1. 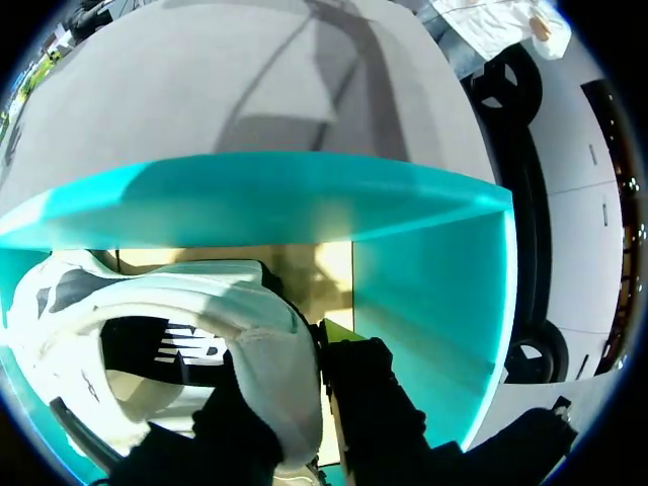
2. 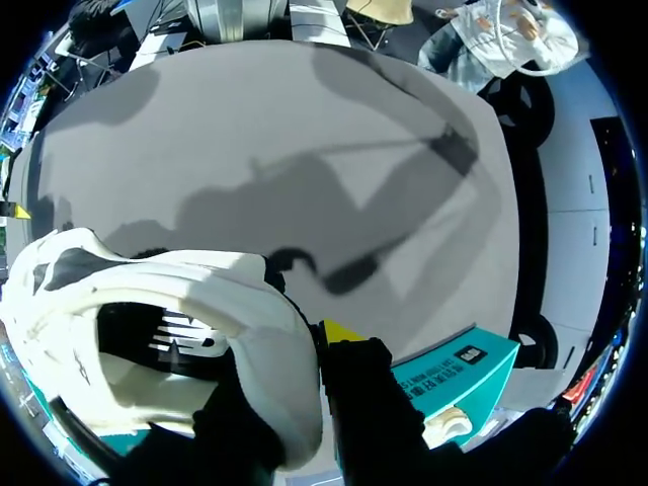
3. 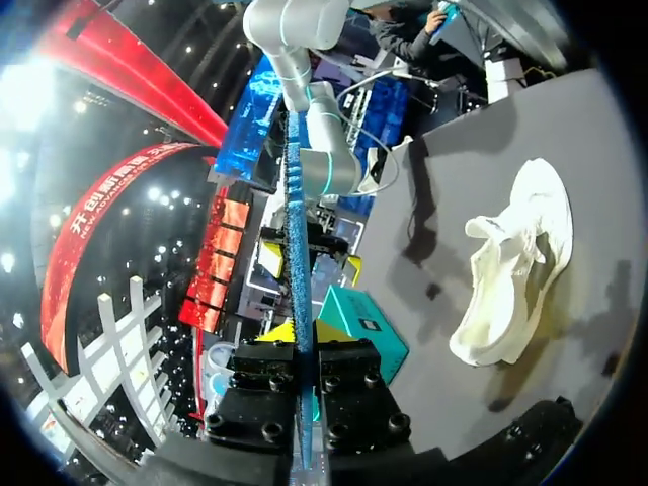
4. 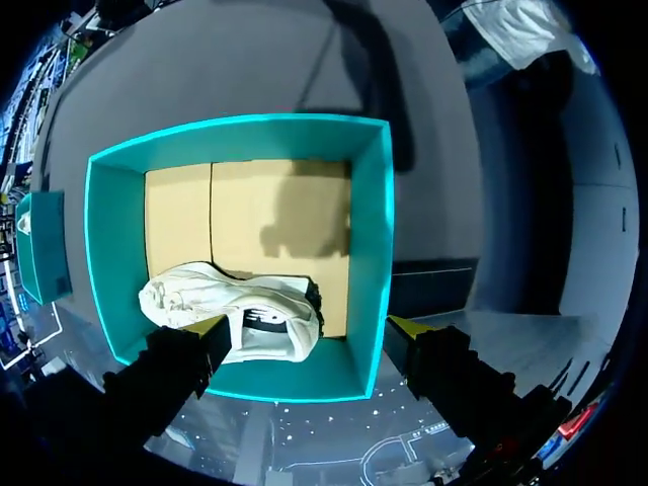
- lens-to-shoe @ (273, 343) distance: 25 centimetres
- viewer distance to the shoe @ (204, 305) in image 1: 7 centimetres
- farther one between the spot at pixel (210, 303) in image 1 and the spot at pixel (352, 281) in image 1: The spot at pixel (352, 281) in image 1
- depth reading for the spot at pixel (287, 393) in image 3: 6 centimetres
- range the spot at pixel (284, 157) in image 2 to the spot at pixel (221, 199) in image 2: 10 centimetres
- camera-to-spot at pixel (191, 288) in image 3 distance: 593 centimetres
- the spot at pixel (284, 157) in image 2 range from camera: 27 centimetres
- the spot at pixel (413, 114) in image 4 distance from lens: 30 centimetres
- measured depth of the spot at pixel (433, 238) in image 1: 8 centimetres
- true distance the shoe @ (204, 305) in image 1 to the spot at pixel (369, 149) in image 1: 19 centimetres
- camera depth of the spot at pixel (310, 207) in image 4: 31 centimetres
